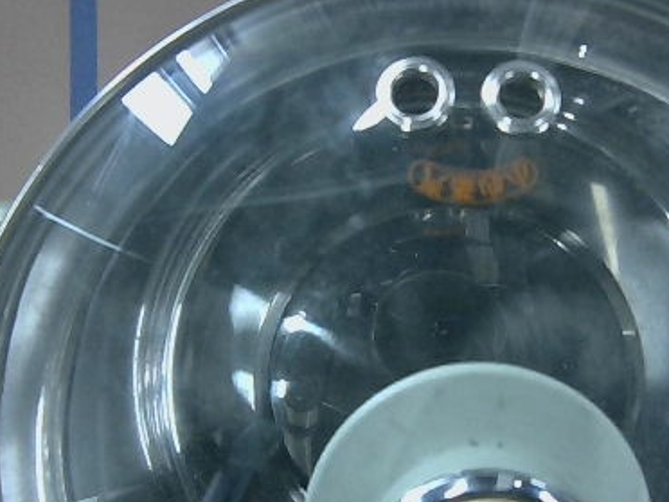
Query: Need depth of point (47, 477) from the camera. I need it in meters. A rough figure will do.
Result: Its depth is about 0.20 meters.
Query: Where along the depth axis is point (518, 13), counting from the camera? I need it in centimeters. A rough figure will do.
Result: Estimated at 18 centimeters.
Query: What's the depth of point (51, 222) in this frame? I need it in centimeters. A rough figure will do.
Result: The camera is 19 centimeters from point (51, 222).
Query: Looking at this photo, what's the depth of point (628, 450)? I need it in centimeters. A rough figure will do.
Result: 15 centimeters or so.
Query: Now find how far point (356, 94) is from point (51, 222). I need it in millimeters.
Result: My estimate is 73 millimeters.
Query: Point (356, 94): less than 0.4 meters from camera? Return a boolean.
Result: true
